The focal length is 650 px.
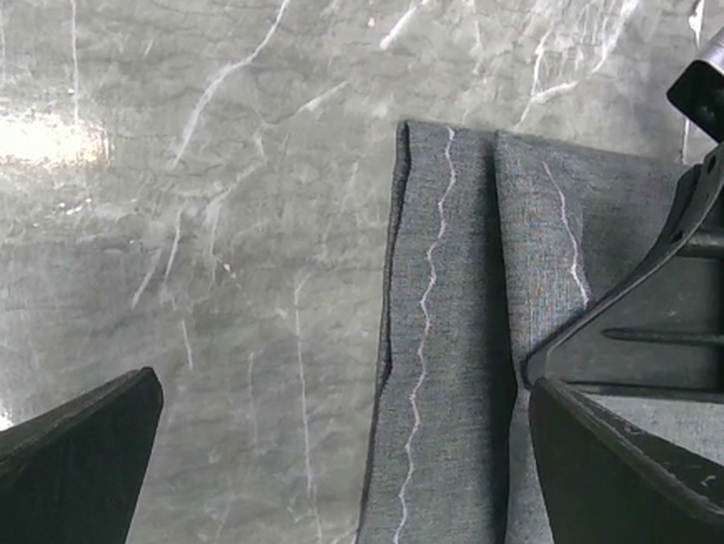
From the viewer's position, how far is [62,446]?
0.103 meters

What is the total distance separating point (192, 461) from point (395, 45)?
7.77 inches

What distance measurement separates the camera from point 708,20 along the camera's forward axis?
1.208 ft

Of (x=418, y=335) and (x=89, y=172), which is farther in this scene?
(x=418, y=335)

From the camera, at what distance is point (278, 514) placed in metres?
0.283

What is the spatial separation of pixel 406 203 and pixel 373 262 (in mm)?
30

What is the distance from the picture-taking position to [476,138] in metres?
0.309

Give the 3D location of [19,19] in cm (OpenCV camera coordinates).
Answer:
(-11.8, -8.7, 22.9)

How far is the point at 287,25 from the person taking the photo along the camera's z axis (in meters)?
0.268

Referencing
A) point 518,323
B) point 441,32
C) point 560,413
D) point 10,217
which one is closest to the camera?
point 560,413

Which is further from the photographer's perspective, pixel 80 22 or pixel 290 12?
pixel 290 12

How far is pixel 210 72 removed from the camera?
0.843 feet

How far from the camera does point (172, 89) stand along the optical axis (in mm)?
251

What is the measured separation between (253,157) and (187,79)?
1.50 inches

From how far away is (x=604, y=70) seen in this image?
13.37 inches

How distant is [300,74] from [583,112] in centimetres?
15.2

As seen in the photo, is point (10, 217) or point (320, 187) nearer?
point (10, 217)

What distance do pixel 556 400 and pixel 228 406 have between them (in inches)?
6.85

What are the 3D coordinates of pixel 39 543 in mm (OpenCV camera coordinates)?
(-49, 41, 96)

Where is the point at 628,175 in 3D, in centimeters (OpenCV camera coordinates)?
(14.3, -5.2, 35.2)

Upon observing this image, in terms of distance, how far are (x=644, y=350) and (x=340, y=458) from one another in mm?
139

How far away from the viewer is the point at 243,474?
0.275 metres

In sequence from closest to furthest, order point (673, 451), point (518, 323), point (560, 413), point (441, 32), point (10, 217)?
point (673, 451) → point (560, 413) → point (10, 217) → point (518, 323) → point (441, 32)
